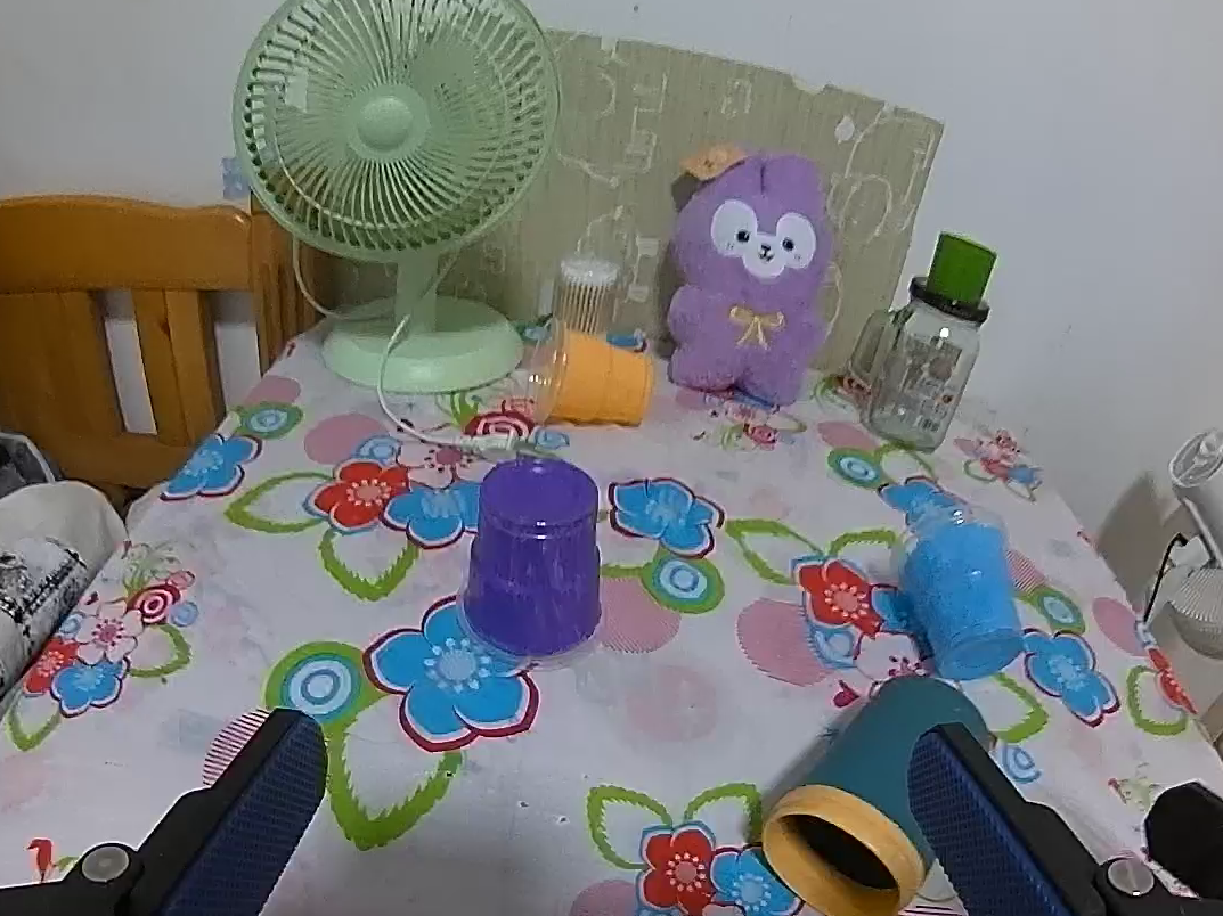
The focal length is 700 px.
<question>If a push sent the green fan near column 397, row 178 sliding away from the green lid near column 962, row 270, which direction would it head from the camera's viewpoint, left or right?</question>
<answer>Left</answer>
<question>If some code reports x(the purple cup near column 533, row 565) < x(the blue cup near column 961, row 594) for this photo, which way across the image, right or left, does its x-axis run?</question>
<answer>Right</answer>
<question>In image terms, which way, right or left, should the gripper shift to go from the purple plush toy near column 750, row 275 over to the green fan near column 397, row 178?</question>
<answer>Left</answer>
<question>Sorting the blue cup near column 961, row 594 and the purple cup near column 533, row 565 by pixel x in descending order, which comes first, the purple cup near column 533, row 565 or the blue cup near column 961, row 594?</question>
<answer>The blue cup</answer>
<question>If you kept only the pixel columns with index below width / 2, would the green lid near column 962, row 270 still be visible?</question>
<answer>No</answer>
